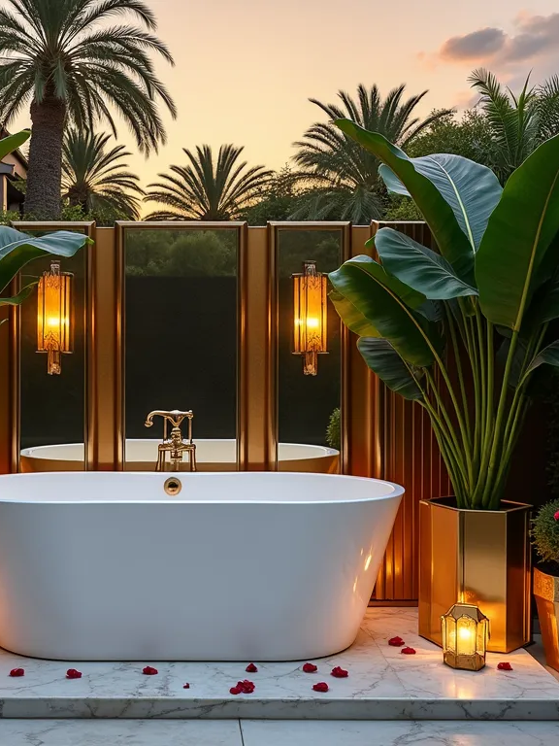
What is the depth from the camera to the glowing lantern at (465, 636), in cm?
308.8
